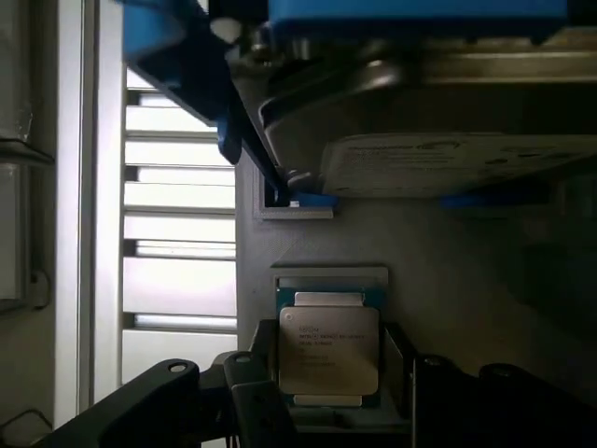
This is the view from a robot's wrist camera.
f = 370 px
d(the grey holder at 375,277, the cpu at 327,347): 0.047 m.
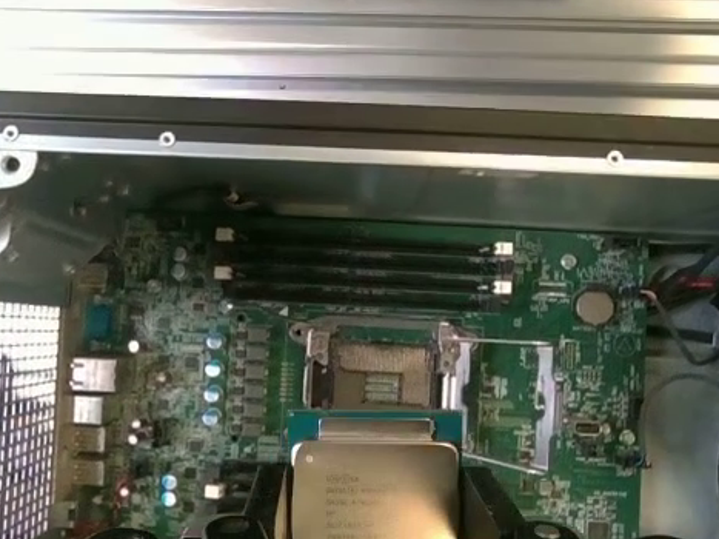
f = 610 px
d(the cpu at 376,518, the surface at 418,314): 0.204 m.
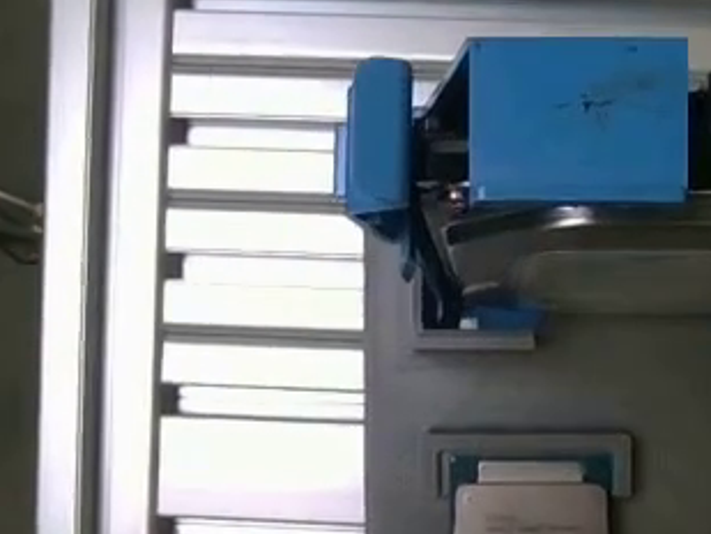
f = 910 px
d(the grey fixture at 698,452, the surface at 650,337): 0.036 m.
